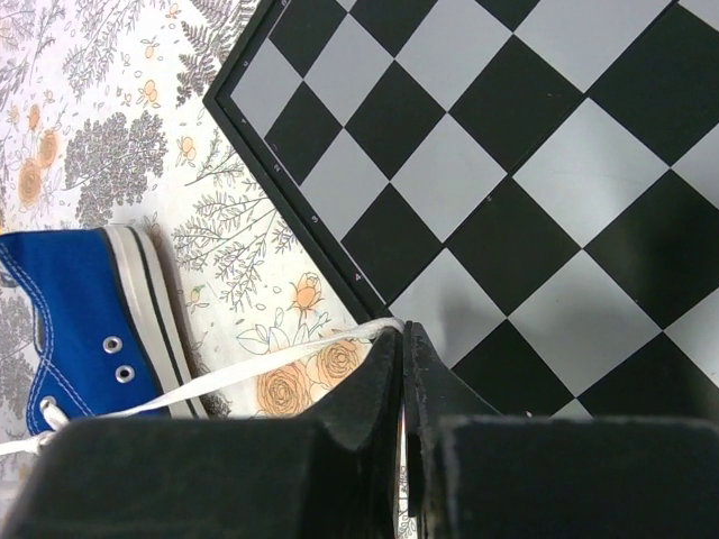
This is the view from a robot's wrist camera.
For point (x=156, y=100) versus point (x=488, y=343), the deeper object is point (x=156, y=100).
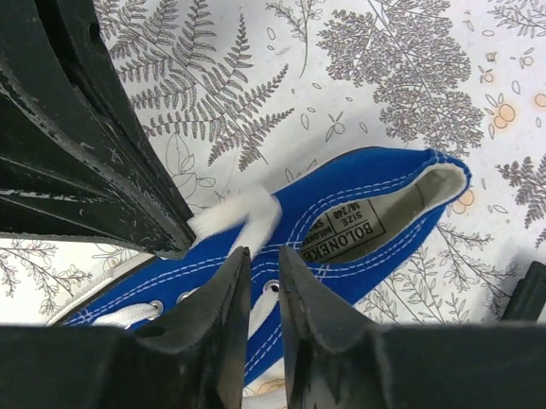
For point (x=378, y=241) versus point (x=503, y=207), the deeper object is point (x=503, y=207).
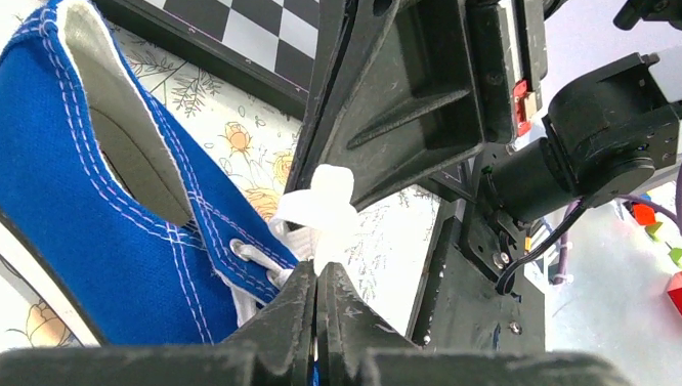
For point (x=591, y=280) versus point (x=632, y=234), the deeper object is point (x=632, y=234).
